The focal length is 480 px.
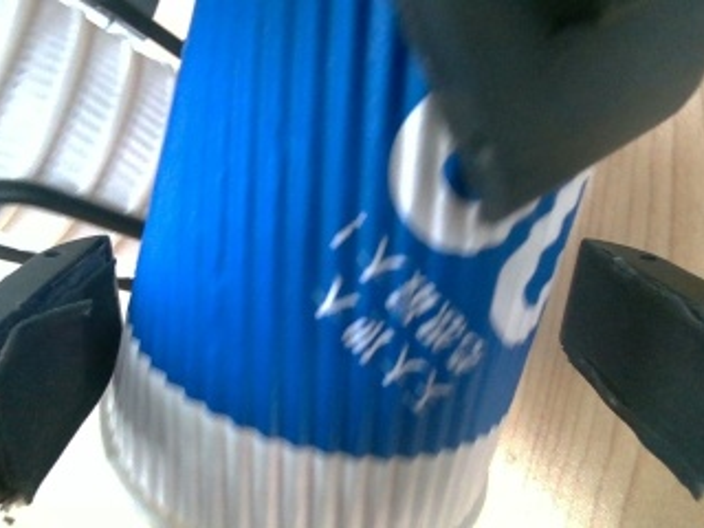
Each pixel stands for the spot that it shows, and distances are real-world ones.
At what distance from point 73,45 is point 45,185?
40 mm

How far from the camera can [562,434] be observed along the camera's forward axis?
127 millimetres

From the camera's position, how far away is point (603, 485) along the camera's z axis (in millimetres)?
118

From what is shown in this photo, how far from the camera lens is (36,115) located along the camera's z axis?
115 mm

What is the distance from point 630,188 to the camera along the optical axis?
5.36 inches

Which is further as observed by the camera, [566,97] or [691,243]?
[691,243]

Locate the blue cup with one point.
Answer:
(331,240)

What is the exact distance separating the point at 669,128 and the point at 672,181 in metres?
0.016

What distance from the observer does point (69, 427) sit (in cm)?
7.2

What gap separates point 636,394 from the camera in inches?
3.21

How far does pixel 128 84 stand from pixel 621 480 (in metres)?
0.165

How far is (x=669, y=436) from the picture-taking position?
0.247 feet

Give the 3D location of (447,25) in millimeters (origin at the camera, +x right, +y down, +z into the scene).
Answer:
(8, -20, 40)

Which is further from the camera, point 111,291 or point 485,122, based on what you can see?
point 111,291

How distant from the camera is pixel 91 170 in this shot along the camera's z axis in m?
0.126

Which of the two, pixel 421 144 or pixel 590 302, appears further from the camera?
pixel 590 302

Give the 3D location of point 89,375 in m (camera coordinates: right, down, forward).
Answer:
(-0.045, 0.019, 0.077)

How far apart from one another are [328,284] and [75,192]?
0.102m
